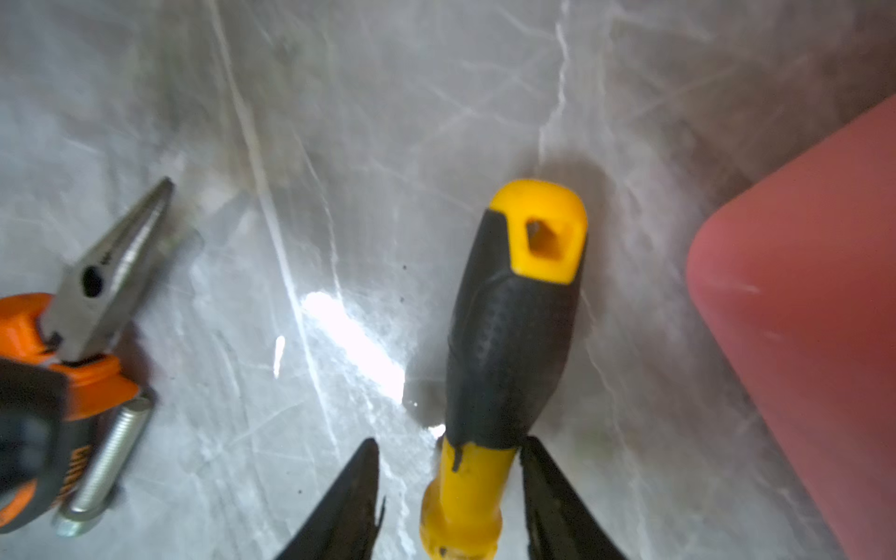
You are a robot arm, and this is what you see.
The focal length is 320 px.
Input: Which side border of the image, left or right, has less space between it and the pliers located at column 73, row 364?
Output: left
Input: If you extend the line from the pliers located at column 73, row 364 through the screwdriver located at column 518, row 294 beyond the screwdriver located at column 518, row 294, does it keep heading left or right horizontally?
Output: right
